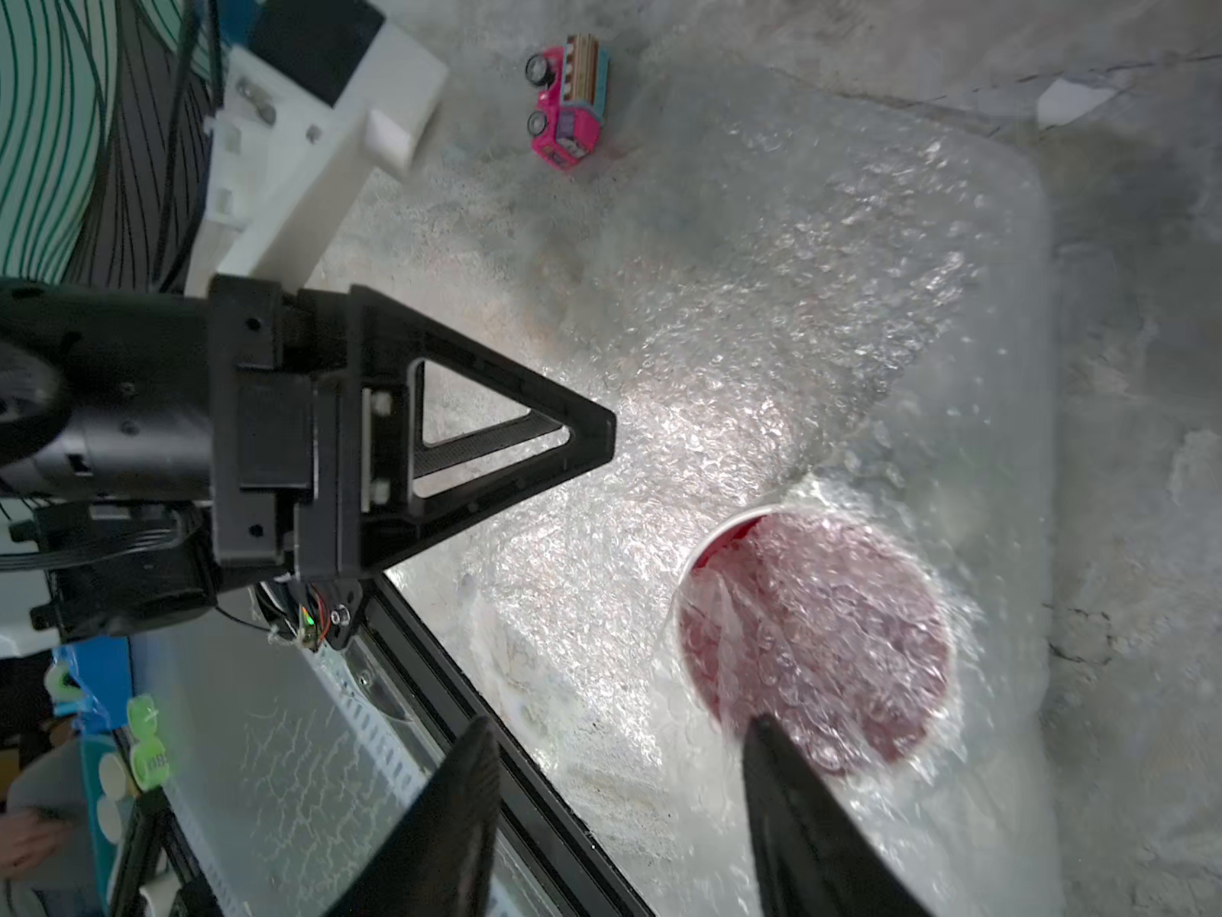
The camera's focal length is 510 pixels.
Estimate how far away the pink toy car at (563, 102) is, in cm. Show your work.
True size ≈ 3.6 cm
Opposite edges: (537, 102), (606, 102)
Size in the image = 606 - 537 = 69 px
Depth = focal length × true size / size in the image = 510 × 3.6 / 69 = 26.6 cm
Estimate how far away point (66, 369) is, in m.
0.121
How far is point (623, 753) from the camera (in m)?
0.287
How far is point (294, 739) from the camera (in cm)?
46.5
